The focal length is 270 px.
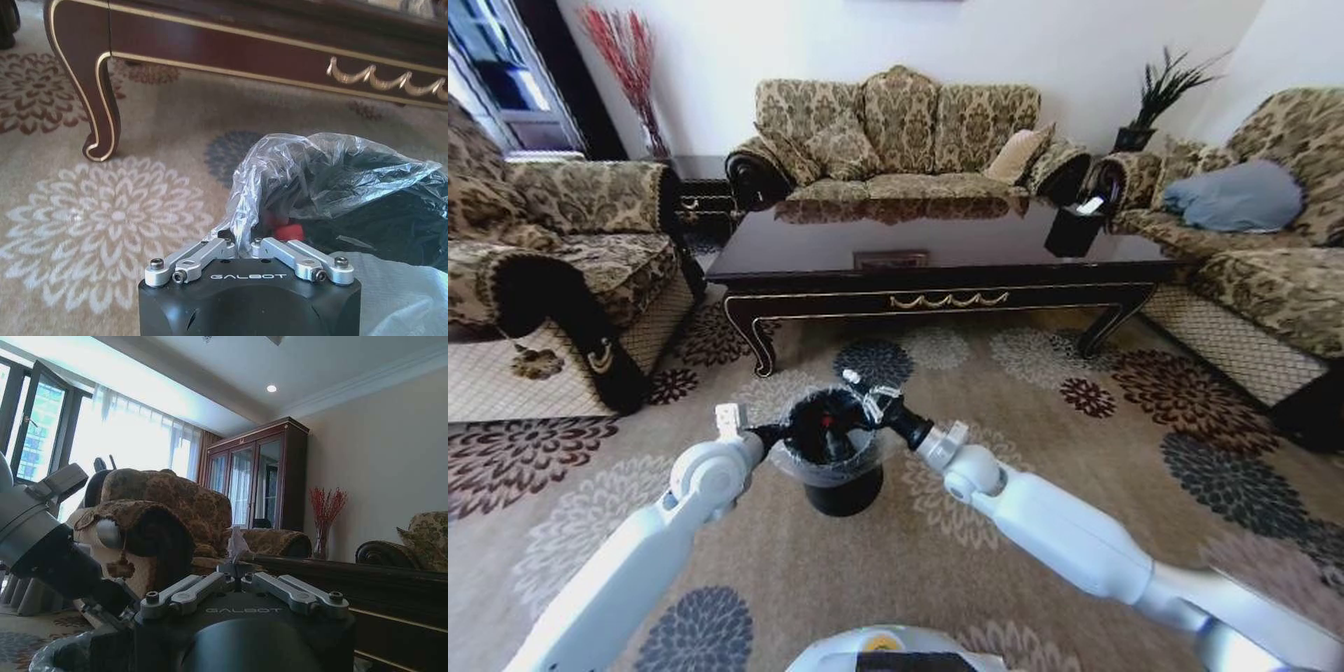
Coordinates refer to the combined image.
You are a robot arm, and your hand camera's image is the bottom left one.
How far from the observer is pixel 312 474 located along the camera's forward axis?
3154 millimetres

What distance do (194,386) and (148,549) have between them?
2581 millimetres

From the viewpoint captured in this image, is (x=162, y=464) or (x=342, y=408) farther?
(x=162, y=464)

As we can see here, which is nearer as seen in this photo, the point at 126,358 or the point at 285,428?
the point at 126,358

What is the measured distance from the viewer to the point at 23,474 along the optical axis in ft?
9.45

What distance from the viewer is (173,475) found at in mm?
1884

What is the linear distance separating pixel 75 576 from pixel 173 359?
3144mm

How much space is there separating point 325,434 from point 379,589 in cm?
284.7

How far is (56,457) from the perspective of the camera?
305.0cm

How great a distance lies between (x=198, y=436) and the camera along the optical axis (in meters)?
4.17

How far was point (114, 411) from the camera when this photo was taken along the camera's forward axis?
130.70 inches

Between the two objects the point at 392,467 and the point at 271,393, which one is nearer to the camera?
the point at 392,467

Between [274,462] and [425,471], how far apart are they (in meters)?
1.43

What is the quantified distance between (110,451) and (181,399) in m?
1.07

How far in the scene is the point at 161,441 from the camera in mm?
3719

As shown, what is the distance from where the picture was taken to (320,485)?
10.008 feet

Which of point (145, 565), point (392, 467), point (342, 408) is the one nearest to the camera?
point (145, 565)

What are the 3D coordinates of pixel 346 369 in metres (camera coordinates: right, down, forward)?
(1.303, -1.412, 2.800)

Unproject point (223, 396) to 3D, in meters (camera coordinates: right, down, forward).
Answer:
(0.034, -1.363, 3.384)

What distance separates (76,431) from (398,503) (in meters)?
3.48

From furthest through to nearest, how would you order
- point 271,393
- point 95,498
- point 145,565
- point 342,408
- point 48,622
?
point 271,393, point 342,408, point 95,498, point 48,622, point 145,565

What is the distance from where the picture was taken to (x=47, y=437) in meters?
3.05

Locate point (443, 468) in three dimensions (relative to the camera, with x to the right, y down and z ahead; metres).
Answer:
(1.825, -0.301, 2.200)
